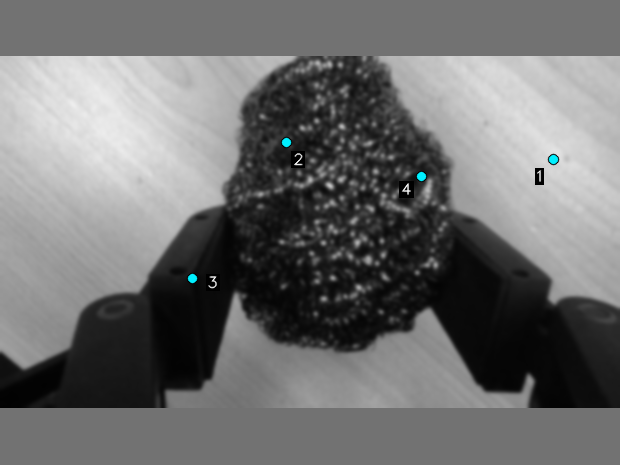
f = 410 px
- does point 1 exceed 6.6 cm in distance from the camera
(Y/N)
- Y.
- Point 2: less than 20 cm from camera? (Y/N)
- Y.
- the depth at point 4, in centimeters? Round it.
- That's 8 cm.
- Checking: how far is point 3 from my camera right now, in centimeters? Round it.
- 7 cm or so.
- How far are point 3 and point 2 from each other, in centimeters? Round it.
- Close to 3 cm.
